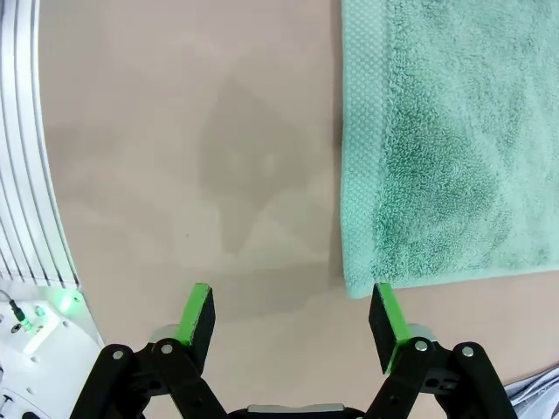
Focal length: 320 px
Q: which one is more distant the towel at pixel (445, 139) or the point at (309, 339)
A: The point at (309, 339) is further away.
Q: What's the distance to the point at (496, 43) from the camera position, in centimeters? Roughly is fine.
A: Maybe 12 centimeters.
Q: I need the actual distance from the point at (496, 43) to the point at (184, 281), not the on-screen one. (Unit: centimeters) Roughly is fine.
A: Just about 22 centimeters.
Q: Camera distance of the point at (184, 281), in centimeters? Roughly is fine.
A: About 18 centimeters.
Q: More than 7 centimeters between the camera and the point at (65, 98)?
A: Yes
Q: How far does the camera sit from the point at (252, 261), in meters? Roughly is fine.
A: Approximately 0.17 meters.
